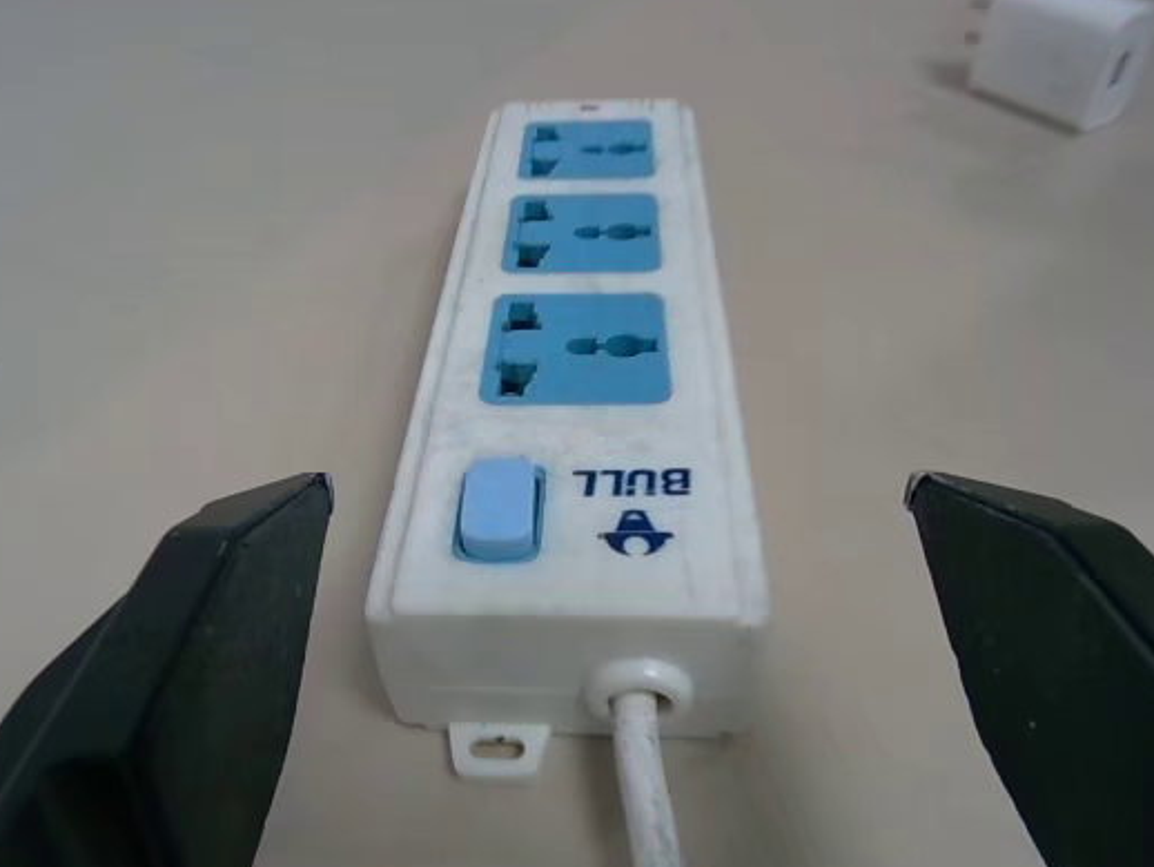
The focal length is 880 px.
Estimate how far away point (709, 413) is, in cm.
14.5
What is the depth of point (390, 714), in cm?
15.1
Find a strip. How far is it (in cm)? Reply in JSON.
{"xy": [582, 437], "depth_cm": 14.2}
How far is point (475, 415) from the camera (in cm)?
14.7
